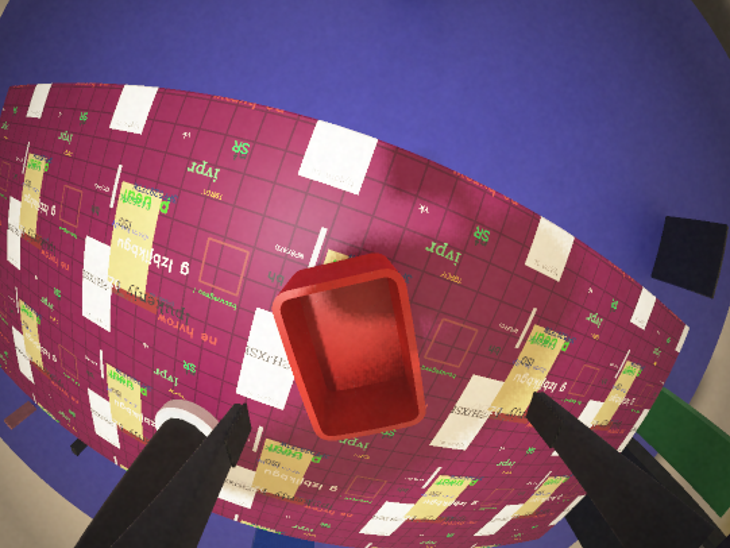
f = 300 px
- Quick one: point x=544, y=170 or the bin at x=352, y=347, which is farther out from the camera? Reply in plain English.
- Point x=544, y=170 is deeper.
- distance camera point x=475, y=127
[centimeters] Reply in plain English.
- The camera is 110.9 cm from point x=475, y=127.
- Is point x=377, y=76 or point x=599, y=354 the nearer one? Reply in plain English.
- Should be point x=599, y=354.
- Tell me how far into the scene point x=192, y=239 sits, measured from the camera. [centimeters] Reply in plain English.
- Approximately 23.6 cm.
- What depth would a depth sensor at the camera report for point x=61, y=111 in centimeters? Reply in plain English.
- I'd say 18.4 cm.
- What's the z-distance of point x=180, y=413 from the camera in centimeters? Reply in plain English.
- It's 25.3 cm away.
